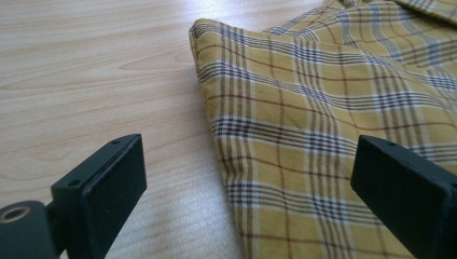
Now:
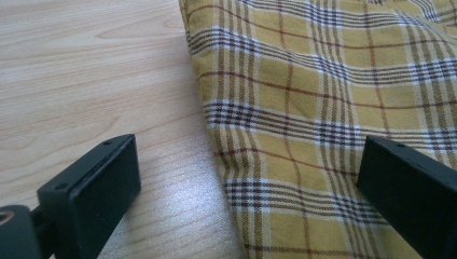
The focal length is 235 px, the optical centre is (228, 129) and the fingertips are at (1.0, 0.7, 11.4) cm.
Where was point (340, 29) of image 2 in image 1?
[319, 65]
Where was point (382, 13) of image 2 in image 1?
[352, 53]
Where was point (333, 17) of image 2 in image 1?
[314, 55]
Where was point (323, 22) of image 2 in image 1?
[306, 58]
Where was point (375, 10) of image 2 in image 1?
[347, 50]
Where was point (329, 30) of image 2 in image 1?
[310, 65]
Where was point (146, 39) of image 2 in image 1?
[160, 71]
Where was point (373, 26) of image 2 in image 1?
[345, 63]
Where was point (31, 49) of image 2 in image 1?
[66, 78]
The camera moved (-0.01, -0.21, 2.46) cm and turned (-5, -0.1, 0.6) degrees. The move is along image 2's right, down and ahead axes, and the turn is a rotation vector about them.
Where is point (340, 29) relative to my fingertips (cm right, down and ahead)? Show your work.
Match in image 1: (319, 65)
Lens distortion: small
Without the rotation = (319, 65) rotated by (5, 0.1, -0.6) degrees = (321, 41)
Disparity in x = 321 - 340 = -19 px
Pixels from centre = 321 - 228 = 93 px
Depth = (focal length × move right - pixels from centre × move ahead) / disparity = (235 × (-0.01) - 93 × 2.46) / (-19) = (-2.35 - 228.78) / (-19) = -231.13 / (-19) = 12.2 cm
Right of the camera = (x - centre x) × depth / focal length = (340 - 228) × 12.2 / 235 = 5.8 cm
Down from the camera = (y - centre y) × depth / focal length = (29 - 129) × 12.2 / 235 = -5.2 cm
From the fingertips = (right, down, depth) - fingertips = (5.8, -5.2, 12.2) - (1.0, 0.7, 11.4) = (4.8, -5.9, 0.8) cm
Between the fingers? no
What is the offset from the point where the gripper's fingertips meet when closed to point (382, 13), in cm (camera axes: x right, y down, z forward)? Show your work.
Match in image 1: (352, 53)
Lens distortion: small
Without the rotation = (352, 53) rotated by (5, 0.1, -0.6) degrees = (356, 28)
Disparity in x = 356 - 382 = -26 px
Pixels from centre = 356 - 228 = 128 px
Depth = (focal length × move right - pixels from centre × move ahead) / disparity = (235 × (-0.01) - 128 × 2.46) / (-26) = (-2.35 - 314.88) / (-26) = -317.23 / (-26) = 12.2 cm
Right of the camera = (x - centre x) × depth / focal length = (382 - 228) × 12.2 / 235 = 8.0 cm
Down from the camera = (y - centre y) × depth / focal length = (13 - 129) × 12.2 / 235 = -6.0 cm
From the fingertips = (right, down, depth) - fingertips = (8.0, -6.0, 12.2) - (1.0, 0.7, 11.4) = (7.0, -6.7, 0.8) cm
Between the fingers? no
